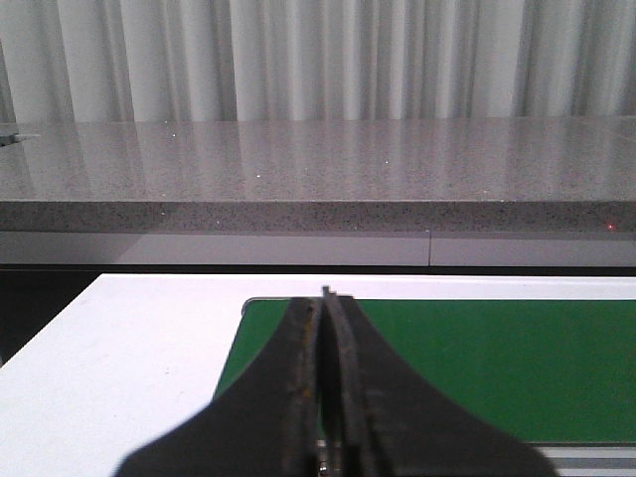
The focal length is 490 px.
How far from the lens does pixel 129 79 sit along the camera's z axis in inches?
44.77

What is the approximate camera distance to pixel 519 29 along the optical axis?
3.518 ft

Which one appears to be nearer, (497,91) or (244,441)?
(244,441)

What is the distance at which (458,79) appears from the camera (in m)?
1.133

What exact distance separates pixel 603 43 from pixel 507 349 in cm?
103.4

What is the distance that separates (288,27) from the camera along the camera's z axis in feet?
3.560

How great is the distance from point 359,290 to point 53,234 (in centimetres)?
39.7

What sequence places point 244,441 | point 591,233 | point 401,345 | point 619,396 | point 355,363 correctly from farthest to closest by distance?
point 591,233 → point 401,345 → point 619,396 → point 355,363 → point 244,441

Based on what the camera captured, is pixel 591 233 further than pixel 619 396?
Yes

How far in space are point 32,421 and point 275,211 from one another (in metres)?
0.313

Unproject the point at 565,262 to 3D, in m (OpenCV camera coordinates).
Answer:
(0.296, 0.055, 0.589)

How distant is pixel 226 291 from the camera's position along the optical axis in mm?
573

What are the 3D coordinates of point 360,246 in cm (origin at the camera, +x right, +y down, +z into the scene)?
(5.1, 3.8, 60.1)

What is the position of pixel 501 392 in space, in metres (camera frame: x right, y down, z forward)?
(0.111, 0.107, 0.300)

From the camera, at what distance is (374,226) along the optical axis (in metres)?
0.581

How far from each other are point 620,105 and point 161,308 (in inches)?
43.96

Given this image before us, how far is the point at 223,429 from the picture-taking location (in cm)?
6.5

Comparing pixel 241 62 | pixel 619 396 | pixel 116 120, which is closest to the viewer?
pixel 619 396

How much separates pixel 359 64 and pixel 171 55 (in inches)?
17.15

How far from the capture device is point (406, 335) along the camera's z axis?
36.0cm

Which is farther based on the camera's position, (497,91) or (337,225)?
(497,91)

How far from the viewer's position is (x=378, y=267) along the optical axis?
61.1cm

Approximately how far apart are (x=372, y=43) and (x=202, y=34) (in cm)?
38.3
